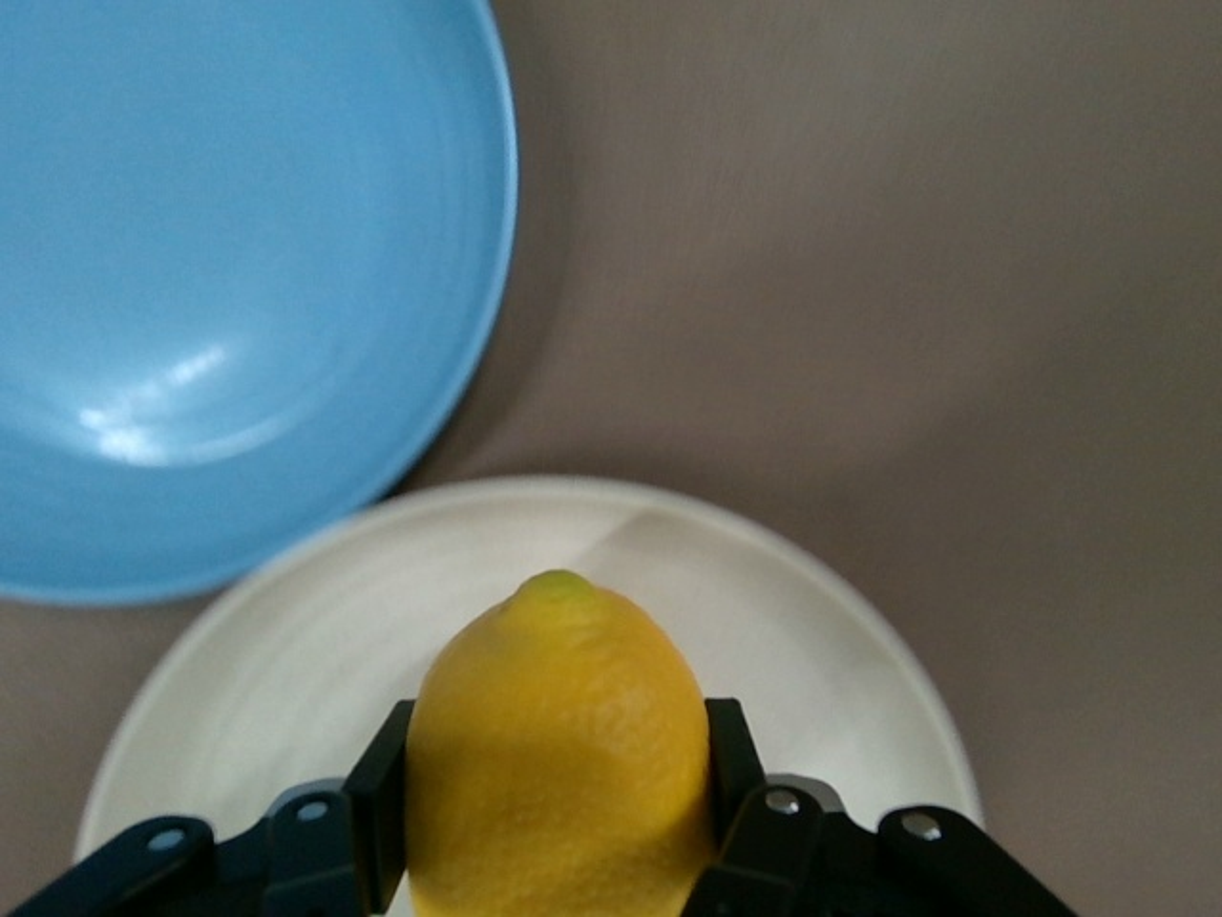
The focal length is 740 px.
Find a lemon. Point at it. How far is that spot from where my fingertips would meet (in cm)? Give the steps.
Where the fingertips would meet: at (567, 730), depth ≈ 16.4 cm
Lemon: at (556, 747), depth ≈ 12.1 cm
Ahead = object depth − fingertip depth = 12.1 − 16.4 = -4.3 cm
Right of the fingertips ≈ 0.1 cm
Down from the fingertips ≈ -1.3 cm
Distance = √(ahead² + right² + down²) = √((-4.3)² + 0.1² + (-1.3)²) = 4.5 cm
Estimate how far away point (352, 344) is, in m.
0.187
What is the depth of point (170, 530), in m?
0.181
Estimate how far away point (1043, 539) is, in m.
0.211
